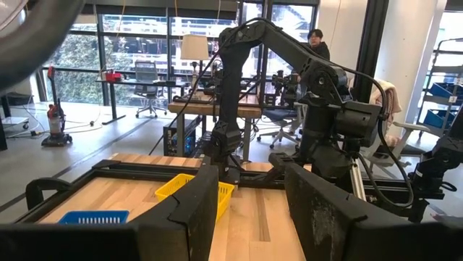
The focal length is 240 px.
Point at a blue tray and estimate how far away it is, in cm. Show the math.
Position in the image: (111, 217)
Endpoints: (61, 218), (126, 217)
Size in pixels = sqrt((126 - 61)**2 + (218 - 217)**2) = 65 px
Physical size ~ 11.6 cm
Depth = focal length * physical size / size in pixels = 240 * 11.6 / 65 = 42.8 cm
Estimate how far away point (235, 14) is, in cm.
429.8
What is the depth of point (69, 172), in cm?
247.5
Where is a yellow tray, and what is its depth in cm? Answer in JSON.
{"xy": [224, 199], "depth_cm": 51.8}
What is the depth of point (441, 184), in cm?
65.8
